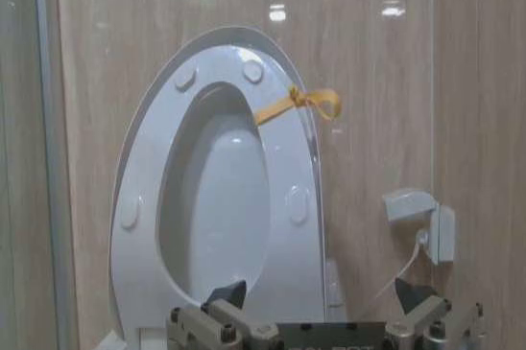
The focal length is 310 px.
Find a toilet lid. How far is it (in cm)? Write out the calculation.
Position in the image: (216, 195)
Endpoints: (115, 184), (319, 171)
Apparent size = √((319 - 115)² + (184 - 171)²) = 204 px
Physical size ≈ 34.2 cm
Distance from the camera = focal length × physical size / apparent size = 310 × 34.2 / 204 = 52.0 cm
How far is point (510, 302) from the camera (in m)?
0.48
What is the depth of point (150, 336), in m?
0.52
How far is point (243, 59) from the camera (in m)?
0.53
